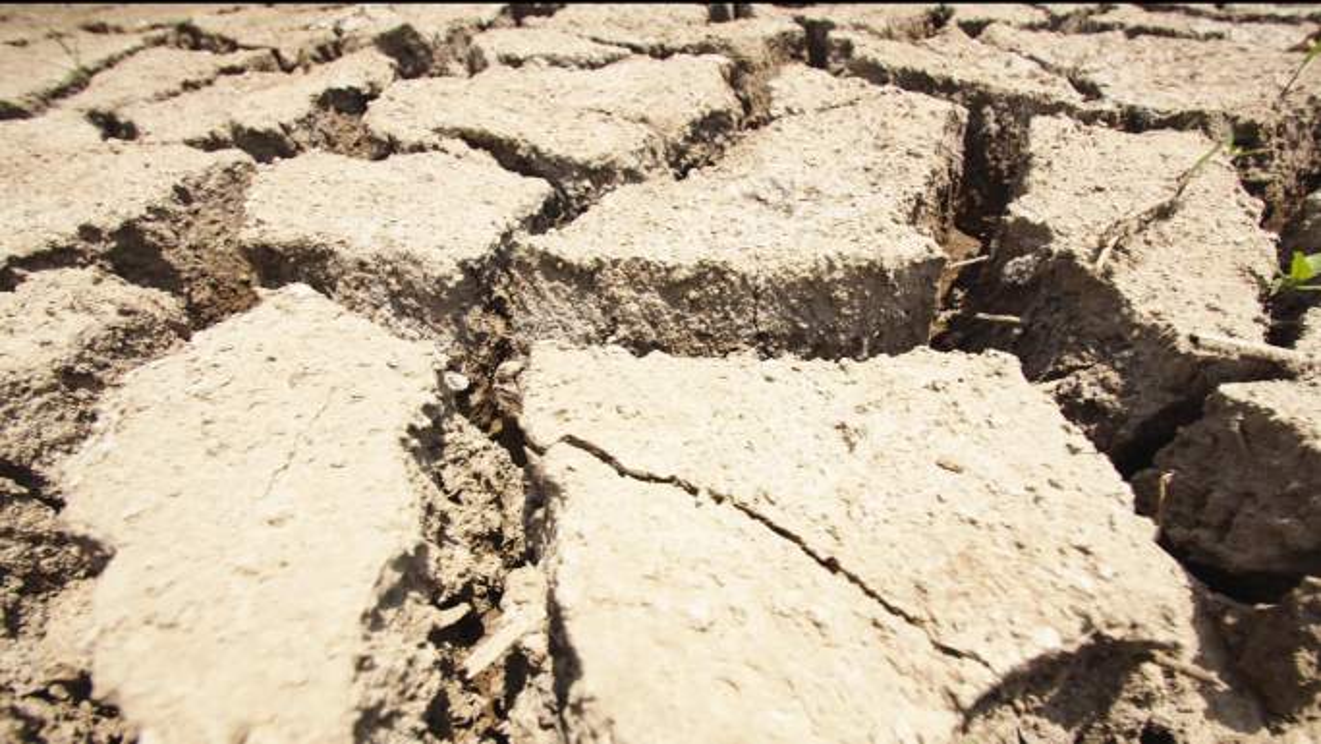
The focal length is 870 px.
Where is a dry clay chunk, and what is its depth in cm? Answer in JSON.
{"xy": [856, 507], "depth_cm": 26.9}
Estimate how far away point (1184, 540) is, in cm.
29.9
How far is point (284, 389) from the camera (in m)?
0.292
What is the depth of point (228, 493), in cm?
26.2
